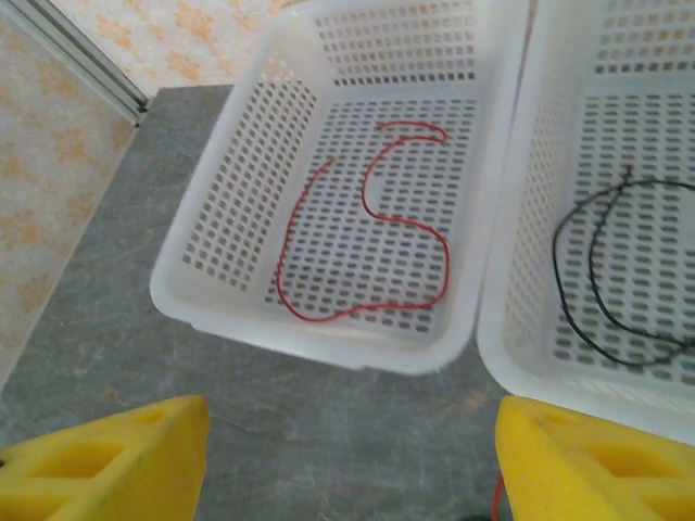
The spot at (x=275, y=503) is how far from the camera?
35.2 centimeters
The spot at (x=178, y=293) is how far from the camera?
35.3 centimeters
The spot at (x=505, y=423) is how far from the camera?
8.9 centimeters
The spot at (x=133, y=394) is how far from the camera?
44.4 centimeters
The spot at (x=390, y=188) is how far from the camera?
43.0 centimeters
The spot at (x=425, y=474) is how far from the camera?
32.3 centimeters
